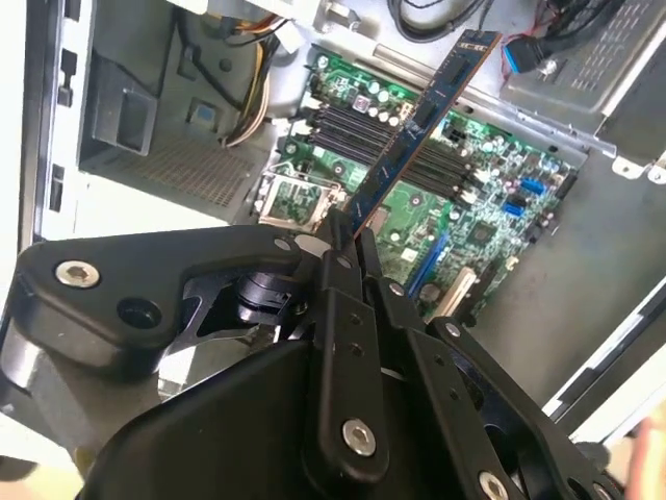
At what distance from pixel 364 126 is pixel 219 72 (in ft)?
0.41

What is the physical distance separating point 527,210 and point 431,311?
13.4 centimetres

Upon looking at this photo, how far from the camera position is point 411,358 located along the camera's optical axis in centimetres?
9.0

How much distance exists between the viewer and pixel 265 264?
101 mm

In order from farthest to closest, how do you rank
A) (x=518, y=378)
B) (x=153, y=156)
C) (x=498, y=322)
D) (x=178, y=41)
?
(x=498, y=322)
(x=518, y=378)
(x=178, y=41)
(x=153, y=156)

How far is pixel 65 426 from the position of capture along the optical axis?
6.3 cm

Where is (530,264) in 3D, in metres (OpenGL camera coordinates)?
(0.183, -0.014, -0.379)

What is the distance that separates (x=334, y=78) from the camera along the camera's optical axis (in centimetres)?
32.0

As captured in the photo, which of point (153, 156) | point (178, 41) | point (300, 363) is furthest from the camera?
point (178, 41)

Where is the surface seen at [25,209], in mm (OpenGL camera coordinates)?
(-154, 20, -205)

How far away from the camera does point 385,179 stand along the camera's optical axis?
5.92 inches

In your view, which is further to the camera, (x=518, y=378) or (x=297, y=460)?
(x=518, y=378)

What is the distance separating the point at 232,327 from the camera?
0.10 metres

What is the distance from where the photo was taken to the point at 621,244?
29.2 cm

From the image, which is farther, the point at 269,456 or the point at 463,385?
the point at 463,385

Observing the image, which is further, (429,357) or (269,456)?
(429,357)

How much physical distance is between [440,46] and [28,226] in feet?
1.00

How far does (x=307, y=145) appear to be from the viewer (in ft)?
1.13

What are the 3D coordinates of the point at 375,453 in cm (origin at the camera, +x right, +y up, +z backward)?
(0.6, -3.1, -6.2)

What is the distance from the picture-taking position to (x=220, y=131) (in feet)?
1.14

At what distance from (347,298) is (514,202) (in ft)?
1.01

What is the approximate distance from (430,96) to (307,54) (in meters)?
0.21

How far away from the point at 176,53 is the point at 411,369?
325 mm
